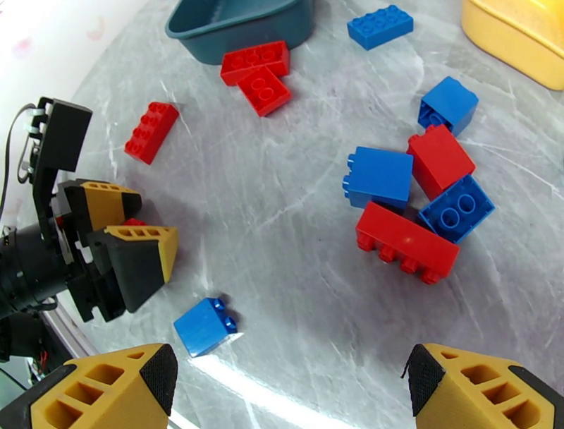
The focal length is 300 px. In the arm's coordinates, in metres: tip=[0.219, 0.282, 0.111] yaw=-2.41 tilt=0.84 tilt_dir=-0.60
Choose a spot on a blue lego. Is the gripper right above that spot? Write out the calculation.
Blue lego: at (206, 326)
Spot straight below the gripper: (334, 338)
Offset right in the image: about -0.087 m
Offset up in the image: about 0.007 m
Image right, in the arm's axes = (cos(yaw), sin(yaw)) = (cos(-2.41), sin(-2.41)) = (-0.744, -0.668)
Image up, in the arm's axes = (-sin(yaw), cos(yaw)) = (0.668, -0.744)
Move = offset right * image right + offset up * image up = -0.087 * (-0.744, -0.668) + 0.007 * (0.668, -0.744) = (0.069, 0.053) m
Target = tip + move = (0.219, 0.282) + (0.069, 0.053) = (0.288, 0.335) m
Length of the move = sqrt(0.069^2 + 0.053^2) = 0.087 m
Lined up (within 0.02 m)? 0.087 >= 0.02, so no
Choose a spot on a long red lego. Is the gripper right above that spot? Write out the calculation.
Long red lego: at (150, 132)
Spot straight below the gripper: (334, 338)
Offset right in the image: about -0.165 m
Offset up in the image: about 0.182 m
Image right, in the arm's axes = (cos(yaw), sin(yaw)) = (cos(-2.41), sin(-2.41)) = (-0.744, -0.668)
Image up, in the arm's axes = (-sin(yaw), cos(yaw)) = (0.668, -0.744)
Move = offset right * image right + offset up * image up = -0.165 * (-0.744, -0.668) + 0.182 * (0.668, -0.744) = (0.244, -0.025) m
Target = tip + move = (0.219, 0.282) + (0.244, -0.025) = (0.463, 0.257) m
Length of the move = sqrt(0.244^2 + (-0.025)^2) = 0.245 m
Lined up (within 0.02 m)? 0.245 >= 0.02, so no
